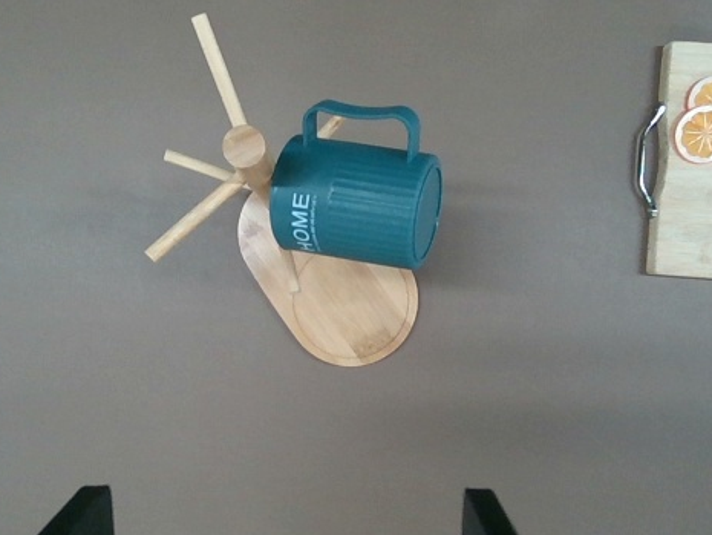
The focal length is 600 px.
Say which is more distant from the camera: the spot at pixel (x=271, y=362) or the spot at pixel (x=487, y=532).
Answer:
spot at pixel (x=271, y=362)
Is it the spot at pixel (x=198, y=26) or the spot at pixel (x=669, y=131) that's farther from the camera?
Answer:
spot at pixel (x=669, y=131)
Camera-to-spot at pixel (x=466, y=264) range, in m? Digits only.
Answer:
0.632
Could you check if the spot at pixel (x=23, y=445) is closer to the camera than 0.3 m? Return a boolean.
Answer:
False
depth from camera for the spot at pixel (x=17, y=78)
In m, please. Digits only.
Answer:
0.615
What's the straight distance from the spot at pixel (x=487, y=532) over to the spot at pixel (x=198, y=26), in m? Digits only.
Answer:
0.325
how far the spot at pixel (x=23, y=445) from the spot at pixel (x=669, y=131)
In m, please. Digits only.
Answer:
0.751
